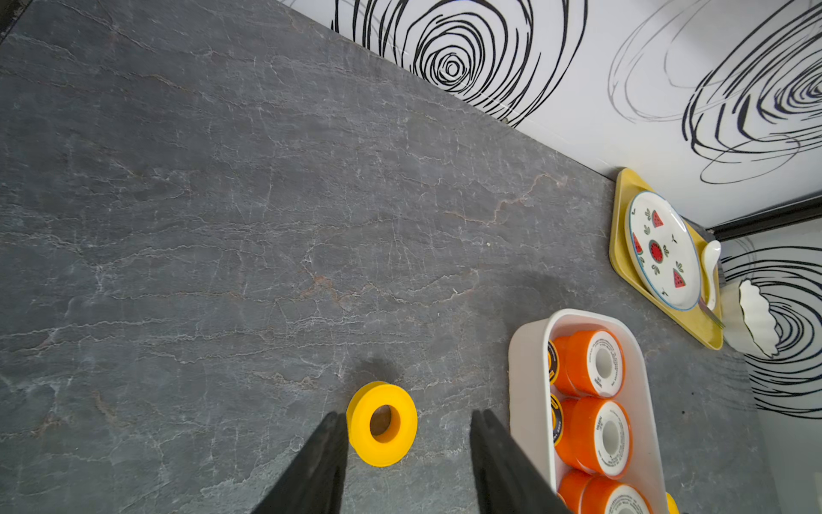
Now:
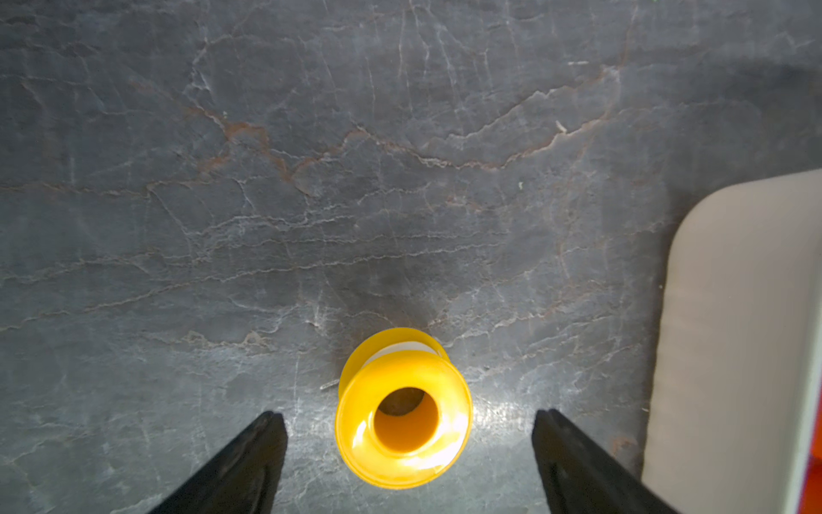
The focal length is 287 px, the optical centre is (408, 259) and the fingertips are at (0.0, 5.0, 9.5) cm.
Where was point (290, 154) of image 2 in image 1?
[339, 291]
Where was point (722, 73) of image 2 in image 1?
[520, 275]
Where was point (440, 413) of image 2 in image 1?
[402, 421]
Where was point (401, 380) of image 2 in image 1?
[384, 400]
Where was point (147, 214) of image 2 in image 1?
[271, 312]
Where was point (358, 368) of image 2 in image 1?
[363, 394]
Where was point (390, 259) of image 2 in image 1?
[378, 344]
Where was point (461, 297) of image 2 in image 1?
[411, 367]
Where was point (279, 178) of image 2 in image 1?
[333, 301]
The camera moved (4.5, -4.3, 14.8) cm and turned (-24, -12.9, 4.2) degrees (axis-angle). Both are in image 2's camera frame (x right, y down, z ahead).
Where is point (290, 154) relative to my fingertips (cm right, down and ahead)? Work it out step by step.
Match in image 1: (339, 291)
Lens distortion: small
Corrected for the turn = (339, 291) rotated by (24, 12.9, -4.2) degrees = (402, 171)
Shift in x = 402 - 290 = 112 px
Pixels from centre = 402 - 408 = -6 px
Depth = (focal length * move right - pixels from centre * move ahead) / shift = (287 * 4.5 - (-6) * 14.8) / 112 = (1291.5 - (-88.8)) / 112 = 1380.3 / 112 = 12.3 cm
Right of the camera: about -5.1 cm
Down from the camera: about -4.2 cm
From the fingertips = (right, down, depth) - fingertips = (-5.1, -4.2, 12.3) - (0.0, 5.0, 9.5) = (-5.1, -9.2, 2.8) cm
Between the fingers? no
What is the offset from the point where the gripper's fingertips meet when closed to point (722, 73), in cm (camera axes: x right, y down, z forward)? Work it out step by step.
Match in image 1: (520, 275)
Lens distortion: small
Corrected for the turn = (520, 275) rotated by (24, 12.9, -4.2) degrees = (613, 130)
Shift in x = 613 - 722 = -109 px
Pixels from centre = 613 - 408 = 205 px
Depth = (focal length * move right - pixels from centre * move ahead) / shift = (287 * 4.5 - 205 * 14.8) / (-109) = (1291.5 - 3034) / (-109) = -1742.5 / (-109) = 16.0 cm
Right of the camera: about 17.5 cm
Down from the camera: about -9.8 cm
From the fingertips = (right, down, depth) - fingertips = (17.5, -9.8, 16.0) - (0.0, 5.0, 9.5) = (17.5, -14.8, 6.5) cm
Between the fingers? no
